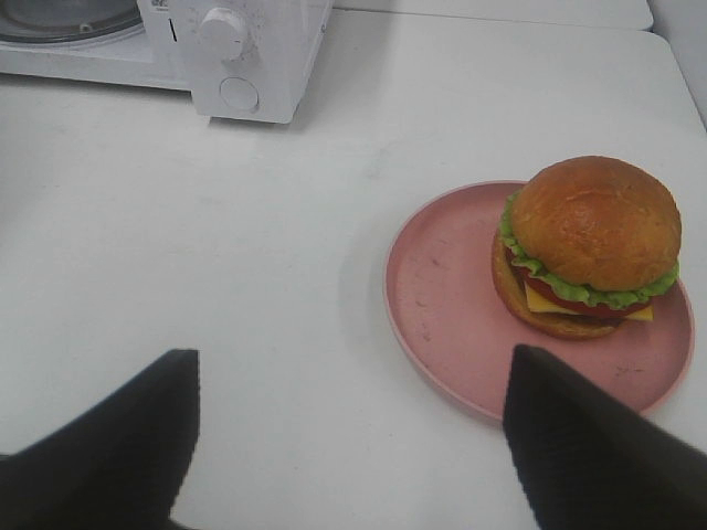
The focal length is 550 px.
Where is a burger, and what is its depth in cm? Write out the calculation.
Pixel: (588, 236)
Opposite edges: (578, 338), (593, 156)
Size in the image = sqrt((593 - 578)^2 + (338 - 156)^2) = 183 px
Physical size: about 12.2 cm
Distance = focal length * physical size / size in the image = 550 * 12.2 / 183 = 36.7 cm
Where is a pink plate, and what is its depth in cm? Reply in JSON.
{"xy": [455, 328], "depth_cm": 39.9}
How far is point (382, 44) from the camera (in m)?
0.626
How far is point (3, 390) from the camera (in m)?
0.373
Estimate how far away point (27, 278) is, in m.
0.428
